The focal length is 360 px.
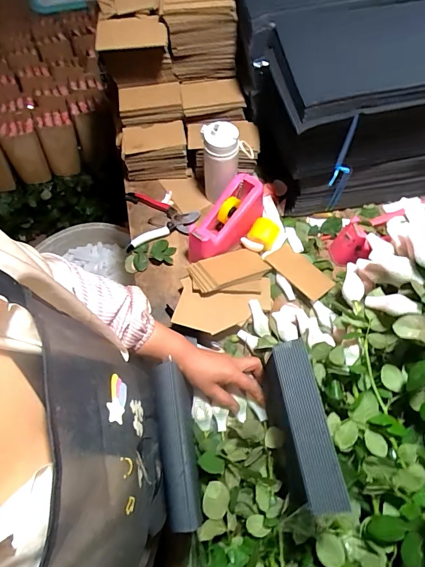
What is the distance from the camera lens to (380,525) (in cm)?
46.9

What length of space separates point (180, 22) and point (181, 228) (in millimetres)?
433

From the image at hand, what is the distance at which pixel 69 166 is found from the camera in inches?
63.40

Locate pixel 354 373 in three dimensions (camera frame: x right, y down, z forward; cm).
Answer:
(22.6, 14.4, 57.4)

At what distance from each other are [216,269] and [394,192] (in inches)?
17.76

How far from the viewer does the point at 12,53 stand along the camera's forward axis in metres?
1.759

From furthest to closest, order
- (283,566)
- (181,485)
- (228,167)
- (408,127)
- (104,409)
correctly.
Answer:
1. (228,167)
2. (408,127)
3. (283,566)
4. (181,485)
5. (104,409)

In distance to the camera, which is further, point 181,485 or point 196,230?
point 196,230

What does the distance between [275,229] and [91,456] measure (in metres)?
0.603

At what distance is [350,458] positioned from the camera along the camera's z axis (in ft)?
1.704

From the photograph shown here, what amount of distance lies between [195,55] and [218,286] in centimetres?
53.5

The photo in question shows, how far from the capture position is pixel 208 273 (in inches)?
28.28

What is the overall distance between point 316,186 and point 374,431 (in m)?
0.474

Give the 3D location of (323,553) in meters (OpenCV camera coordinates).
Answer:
(0.150, 0.364, 0.486)

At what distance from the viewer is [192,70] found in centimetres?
84.3

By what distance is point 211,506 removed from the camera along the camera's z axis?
526 millimetres

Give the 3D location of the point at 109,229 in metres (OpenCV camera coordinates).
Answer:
(-0.406, -0.212, 1.422)

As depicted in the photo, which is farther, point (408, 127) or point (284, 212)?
point (284, 212)

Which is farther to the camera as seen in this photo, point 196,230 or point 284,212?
point 284,212

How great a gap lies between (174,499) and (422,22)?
91.2cm

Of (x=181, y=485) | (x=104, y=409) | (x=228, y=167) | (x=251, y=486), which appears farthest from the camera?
(x=228, y=167)

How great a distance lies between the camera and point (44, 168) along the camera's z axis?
62.46 inches

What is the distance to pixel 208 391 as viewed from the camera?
592mm
